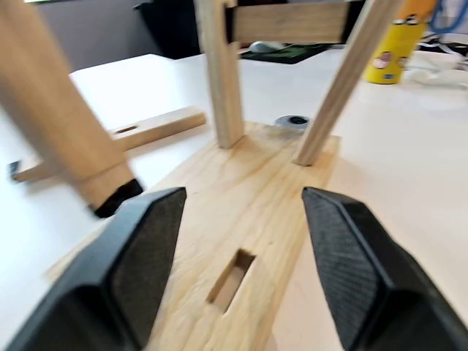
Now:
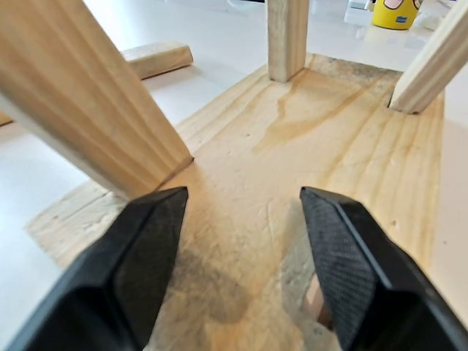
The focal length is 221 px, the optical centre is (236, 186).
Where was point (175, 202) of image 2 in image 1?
on the gripper
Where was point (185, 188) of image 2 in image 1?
on the gripper
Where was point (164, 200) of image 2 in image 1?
on the gripper
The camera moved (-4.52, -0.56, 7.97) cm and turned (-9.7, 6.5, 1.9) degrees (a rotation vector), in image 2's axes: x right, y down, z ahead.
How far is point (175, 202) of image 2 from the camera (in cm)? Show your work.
In image 1: it moves with the camera, so can't triangulate
Depth ≈ 8.3 cm
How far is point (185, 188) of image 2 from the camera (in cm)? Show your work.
In image 1: it moves with the camera, so can't triangulate
Depth ≈ 9.2 cm
